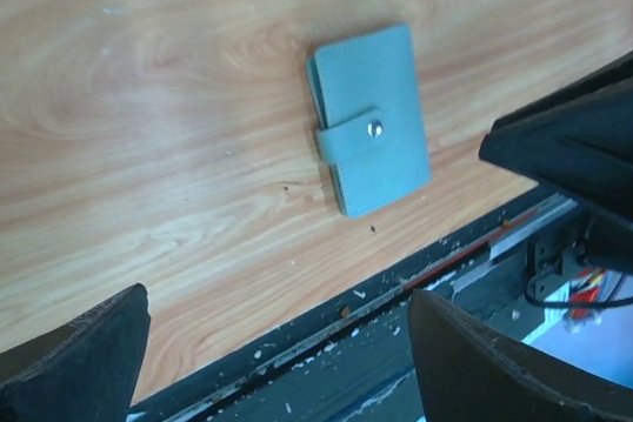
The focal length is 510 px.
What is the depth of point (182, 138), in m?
0.264
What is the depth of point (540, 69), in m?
0.416
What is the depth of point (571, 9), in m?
0.420
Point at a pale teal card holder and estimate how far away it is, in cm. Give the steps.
Position in the image: (361, 69)
Opposite edges: (356, 37), (382, 206)
Span in the image = √((382 − 356)² + (206 − 37)²) = 171 px
Actual span ≈ 10.4 cm
Distance from the camera = focal length × actual span ÷ span in the image = 510 × 10.4 ÷ 171 = 31.0 cm
